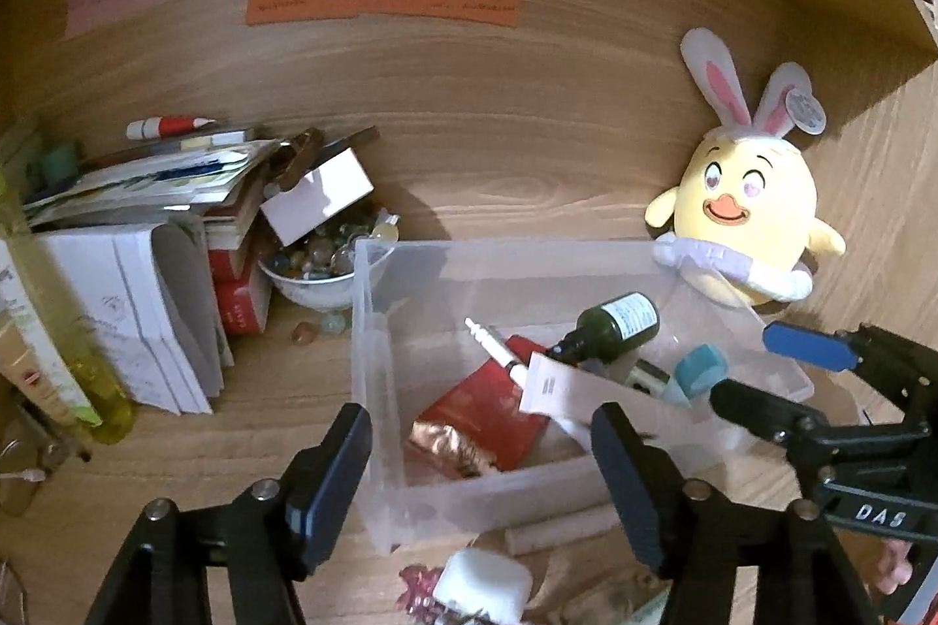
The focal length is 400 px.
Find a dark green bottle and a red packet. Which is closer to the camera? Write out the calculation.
Dark green bottle: at (626, 322), depth ≈ 26.0 cm
Red packet: at (481, 408), depth ≈ 21.4 cm
Depths: 21.4 < 26.0
Closer to the camera: red packet
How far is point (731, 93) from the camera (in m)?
0.30
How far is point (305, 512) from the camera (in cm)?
6.8
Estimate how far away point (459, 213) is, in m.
0.36
